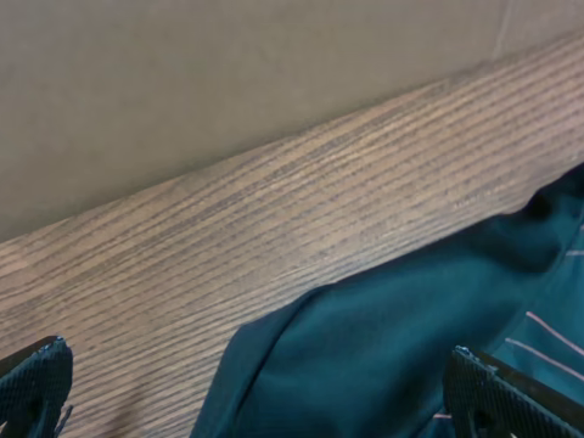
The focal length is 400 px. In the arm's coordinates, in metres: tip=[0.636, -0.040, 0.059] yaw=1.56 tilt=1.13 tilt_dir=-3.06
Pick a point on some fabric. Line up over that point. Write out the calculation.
Fabric: at (526, 287)
Where the gripper would land: (283, 407)
Offset right in the image ≈ 0.089 m
Offset up in the image ≈ 0.036 m
Image right, in the arm's axes = (cos(yaw), sin(yaw)) = (cos(1.56), sin(1.56)) = (0.011, 1.000)
Image up, in the arm's axes = (-sin(yaw), cos(yaw)) = (-1.000, 0.011)
Move = offset right × image right + offset up × image up = 0.089 × (0.011, 1.000) + 0.036 × (-1.000, 0.011) = (-0.035, 0.089) m
Target = tip + move = (0.636, -0.040) + (-0.035, 0.089) = (0.601, 0.049) m
Distance to move = √((-0.035)² + 0.089²) = 0.096 m
Lined up already (within 0.02 m)? 0.096 ≥ 0.02, so no
